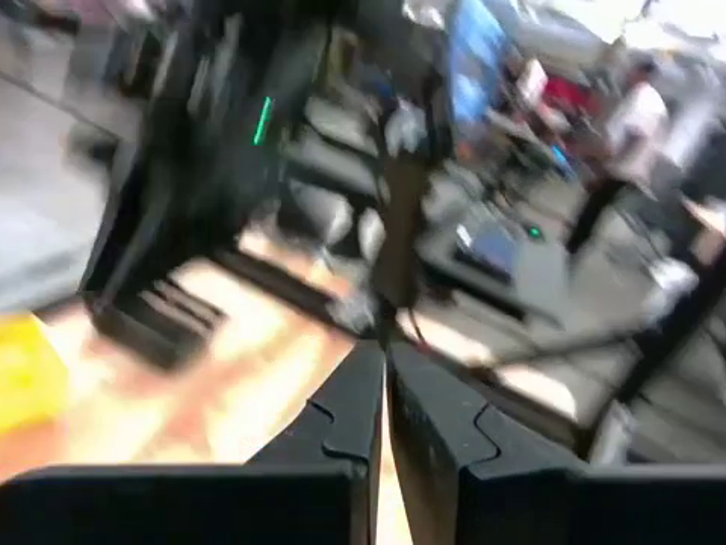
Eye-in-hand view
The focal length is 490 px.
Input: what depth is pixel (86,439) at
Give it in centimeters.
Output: 48.4 centimeters
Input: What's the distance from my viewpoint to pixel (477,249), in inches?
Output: 44.8 inches
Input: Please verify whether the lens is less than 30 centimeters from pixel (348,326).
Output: no
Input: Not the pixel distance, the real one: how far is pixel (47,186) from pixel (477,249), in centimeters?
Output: 249.6 centimeters
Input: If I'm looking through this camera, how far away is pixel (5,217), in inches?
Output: 87.1 inches
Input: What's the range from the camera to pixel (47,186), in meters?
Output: 2.588 meters
